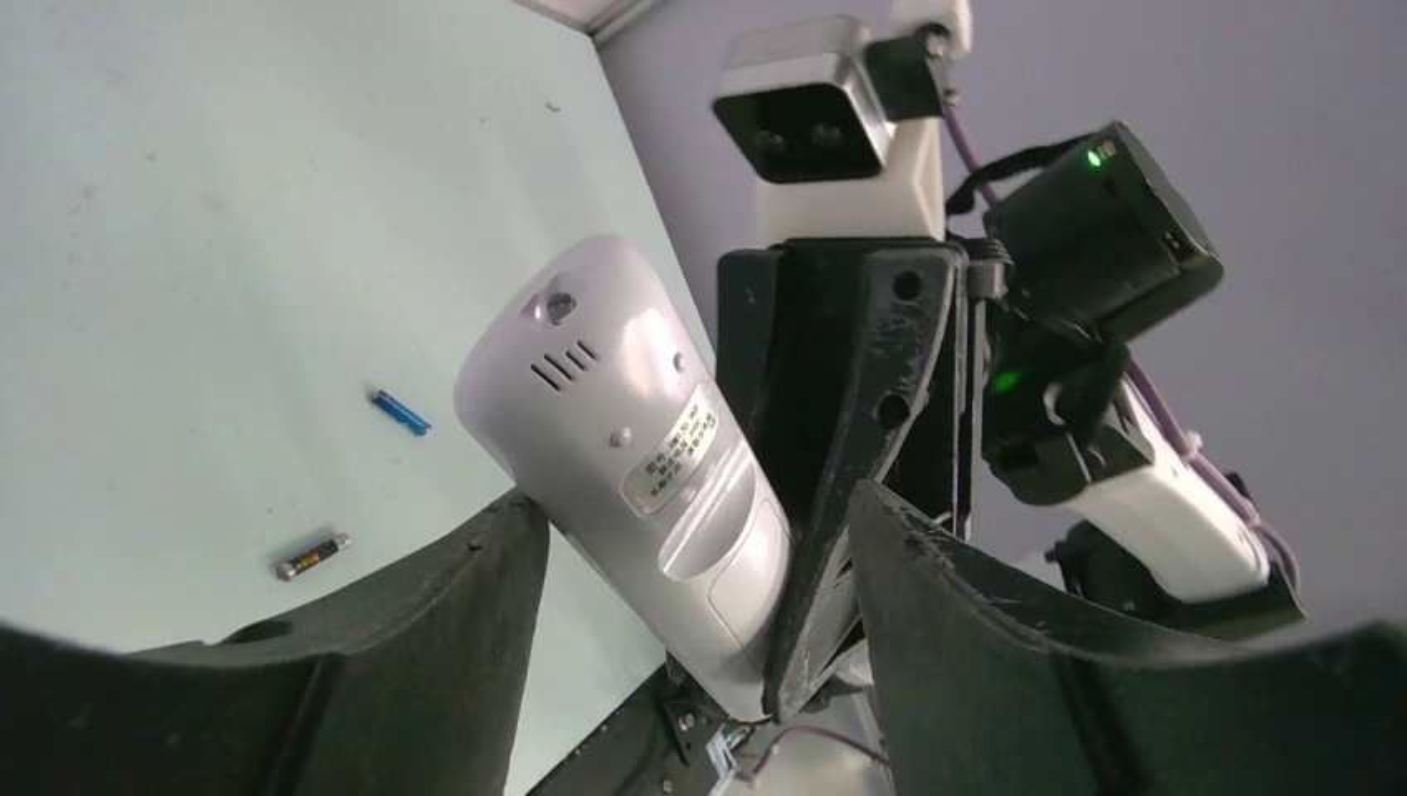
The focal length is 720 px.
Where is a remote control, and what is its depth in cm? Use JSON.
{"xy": [639, 448], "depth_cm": 12.8}
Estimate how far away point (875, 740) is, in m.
0.859
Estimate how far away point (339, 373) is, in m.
0.468
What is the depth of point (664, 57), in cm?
95.0
